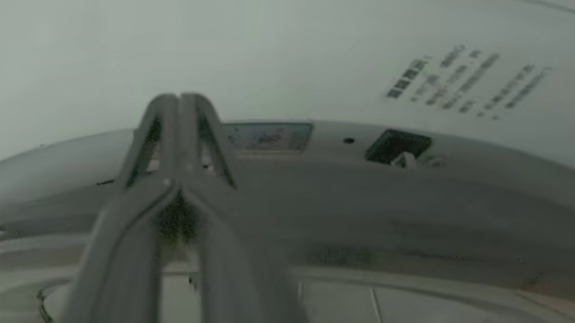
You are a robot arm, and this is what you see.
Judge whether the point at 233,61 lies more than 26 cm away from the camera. No
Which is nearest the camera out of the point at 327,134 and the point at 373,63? The point at 373,63
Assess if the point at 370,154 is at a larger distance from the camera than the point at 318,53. Yes
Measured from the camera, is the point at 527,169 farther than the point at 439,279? Yes
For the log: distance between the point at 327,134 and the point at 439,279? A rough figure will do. 7 cm
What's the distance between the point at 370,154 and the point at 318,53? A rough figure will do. 7 cm
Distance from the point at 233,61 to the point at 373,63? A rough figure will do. 5 cm
